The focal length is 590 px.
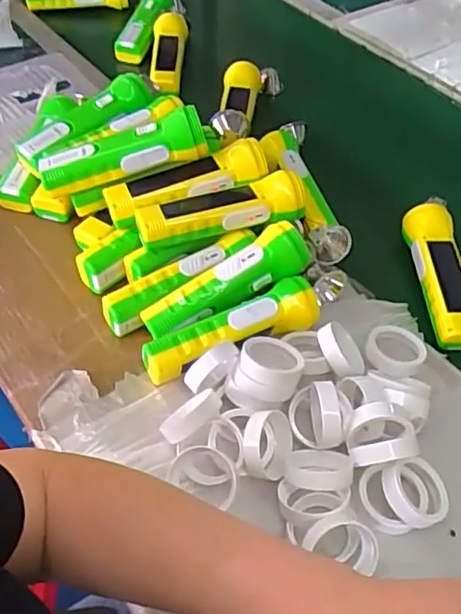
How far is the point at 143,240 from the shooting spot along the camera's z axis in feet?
1.69

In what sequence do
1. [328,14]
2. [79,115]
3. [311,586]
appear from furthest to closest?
[328,14] → [79,115] → [311,586]

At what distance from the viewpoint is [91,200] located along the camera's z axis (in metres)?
0.54

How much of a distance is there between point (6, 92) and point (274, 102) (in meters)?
0.32

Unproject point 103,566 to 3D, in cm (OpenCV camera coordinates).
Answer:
(-7.1, 14.5, 32.4)

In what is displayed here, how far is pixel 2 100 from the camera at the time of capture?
2.067ft

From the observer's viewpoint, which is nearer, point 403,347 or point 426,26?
point 403,347

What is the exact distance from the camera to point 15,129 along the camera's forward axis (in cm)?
61.9

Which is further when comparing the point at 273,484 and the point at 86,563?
the point at 273,484

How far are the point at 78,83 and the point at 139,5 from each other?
5.07 inches

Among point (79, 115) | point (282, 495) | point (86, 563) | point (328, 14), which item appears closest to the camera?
point (86, 563)

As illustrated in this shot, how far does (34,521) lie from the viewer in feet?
1.08

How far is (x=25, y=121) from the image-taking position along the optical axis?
63.1 cm

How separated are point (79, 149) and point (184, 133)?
0.298ft

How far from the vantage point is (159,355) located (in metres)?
0.47

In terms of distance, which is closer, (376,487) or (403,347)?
(376,487)

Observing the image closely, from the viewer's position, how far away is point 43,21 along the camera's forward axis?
688 mm

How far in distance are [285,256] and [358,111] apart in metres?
0.34

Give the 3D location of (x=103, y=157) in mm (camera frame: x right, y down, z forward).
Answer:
(-109, -128, 505)

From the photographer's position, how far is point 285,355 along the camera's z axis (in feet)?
1.58

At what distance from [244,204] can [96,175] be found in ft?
0.43

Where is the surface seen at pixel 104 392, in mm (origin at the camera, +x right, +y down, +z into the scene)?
(-105, 71, 487)

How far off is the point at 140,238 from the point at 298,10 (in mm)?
491
